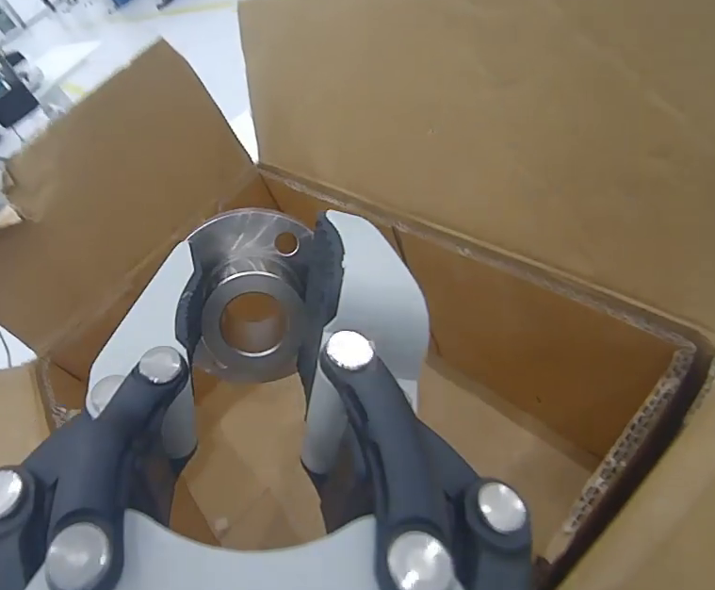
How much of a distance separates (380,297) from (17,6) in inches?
294.61

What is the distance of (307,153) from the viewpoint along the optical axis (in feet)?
0.954

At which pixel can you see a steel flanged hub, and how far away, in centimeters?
(234, 245), 12.3 centimeters

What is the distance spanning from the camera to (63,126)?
0.259 meters

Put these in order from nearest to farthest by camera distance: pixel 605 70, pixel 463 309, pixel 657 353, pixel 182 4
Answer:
pixel 605 70 < pixel 657 353 < pixel 463 309 < pixel 182 4

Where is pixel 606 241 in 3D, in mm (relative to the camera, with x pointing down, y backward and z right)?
(-20, -187, 91)

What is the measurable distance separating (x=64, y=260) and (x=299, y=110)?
193 millimetres

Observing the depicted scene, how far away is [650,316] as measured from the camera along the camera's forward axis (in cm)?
18.8

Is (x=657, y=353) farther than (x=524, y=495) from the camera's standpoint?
No

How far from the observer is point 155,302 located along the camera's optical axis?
99 mm

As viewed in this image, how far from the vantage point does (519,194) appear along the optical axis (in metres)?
0.202

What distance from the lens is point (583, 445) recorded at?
30.6 centimetres

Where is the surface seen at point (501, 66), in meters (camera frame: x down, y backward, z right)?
(-0.087, -0.179, 0.054)

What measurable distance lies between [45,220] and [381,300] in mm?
275

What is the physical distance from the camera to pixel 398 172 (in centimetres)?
24.4

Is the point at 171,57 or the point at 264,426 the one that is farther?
the point at 264,426

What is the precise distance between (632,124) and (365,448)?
145 mm

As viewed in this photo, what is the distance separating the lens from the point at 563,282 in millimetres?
208
